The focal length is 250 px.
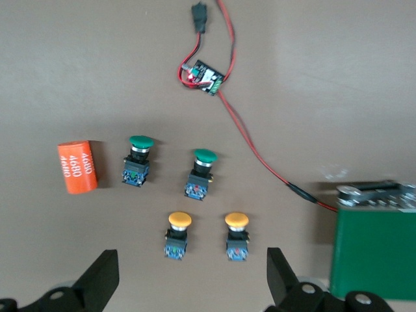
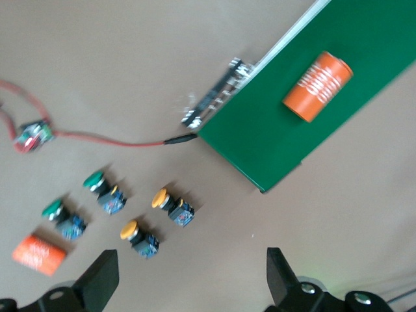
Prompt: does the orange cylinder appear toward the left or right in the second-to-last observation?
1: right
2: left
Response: 2

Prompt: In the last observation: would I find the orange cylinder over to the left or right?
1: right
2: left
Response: 1

